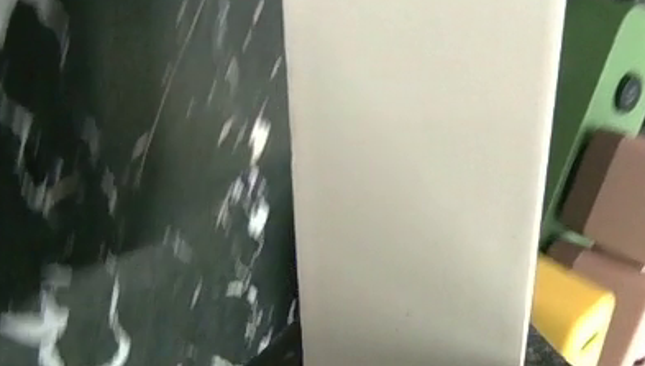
| camera-to-pixel (573, 7) distance (centimetres) | 26.1 |
| farther item, pixel (324, 238) vs pixel (50, 279) | pixel (50, 279) |
| depth of pixel (138, 361) (centimetres) | 17.3 |
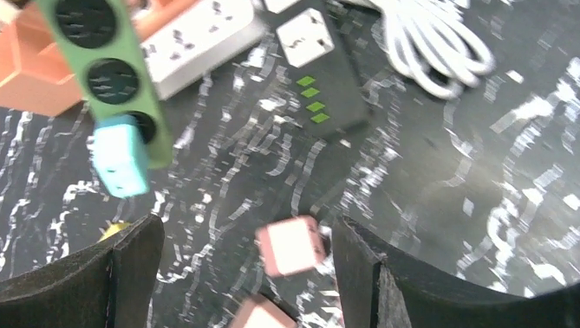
| camera-to-pixel (369, 9) distance (centimetres) | 31.9 |
| farther item, pixel (394, 215) vs pixel (412, 301) | pixel (394, 215) |
| depth of pixel (372, 319) (centimetres) | 9.6 |
